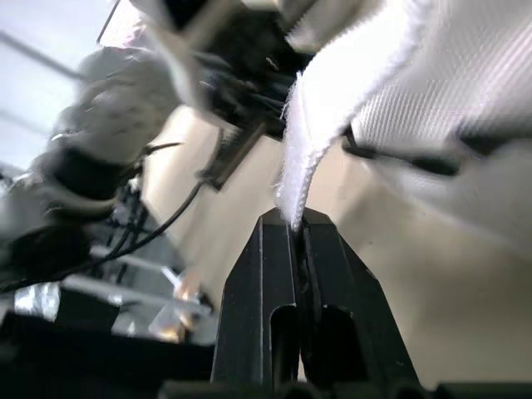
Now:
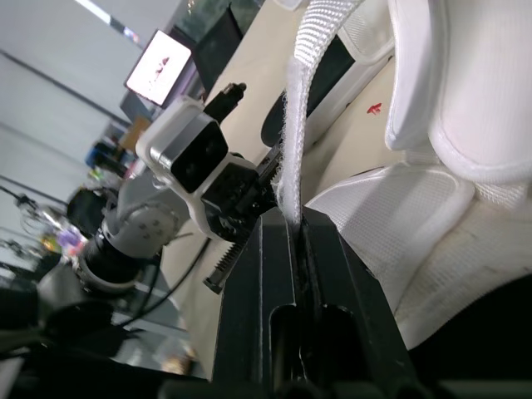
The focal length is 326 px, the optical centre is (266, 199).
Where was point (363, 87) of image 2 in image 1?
out of view
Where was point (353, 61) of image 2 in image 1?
out of view
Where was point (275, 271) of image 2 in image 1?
on the gripper
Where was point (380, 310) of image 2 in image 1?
on the gripper
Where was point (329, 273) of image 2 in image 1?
on the gripper
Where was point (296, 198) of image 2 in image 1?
moved
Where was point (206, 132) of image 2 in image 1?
out of view
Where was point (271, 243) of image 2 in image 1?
on the gripper
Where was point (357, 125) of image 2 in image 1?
out of view
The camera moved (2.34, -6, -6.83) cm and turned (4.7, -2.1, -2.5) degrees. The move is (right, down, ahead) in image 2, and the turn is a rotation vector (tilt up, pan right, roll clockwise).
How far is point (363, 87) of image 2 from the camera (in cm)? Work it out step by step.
Same point in image 1: out of view, so can't triangulate
Estimated depth ≈ 27.0 cm
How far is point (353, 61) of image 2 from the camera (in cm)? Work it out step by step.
Same point in image 1: out of view, so can't triangulate
Estimated depth ≈ 26.5 cm
